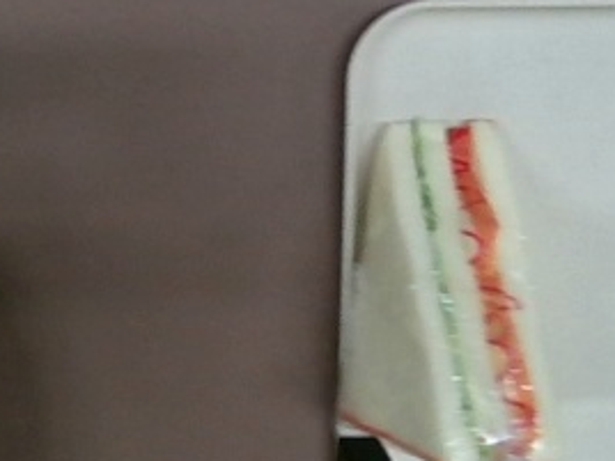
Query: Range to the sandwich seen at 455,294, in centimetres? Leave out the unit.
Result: 36.4
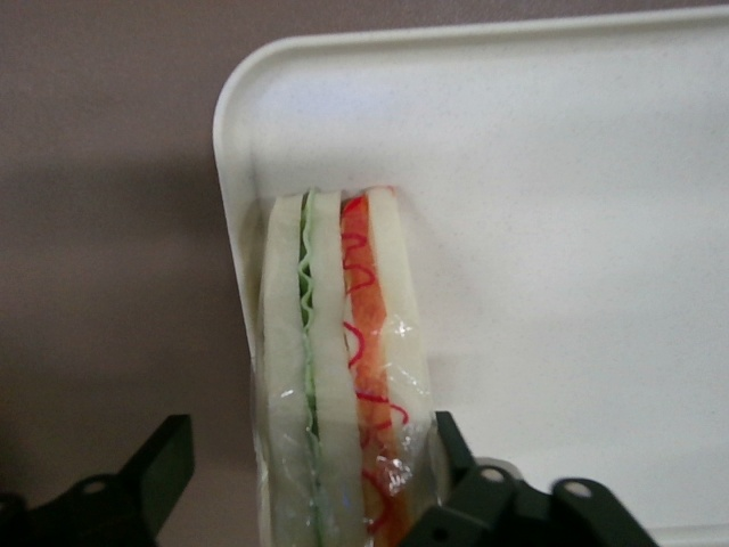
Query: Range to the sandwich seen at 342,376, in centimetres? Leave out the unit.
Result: 14.3
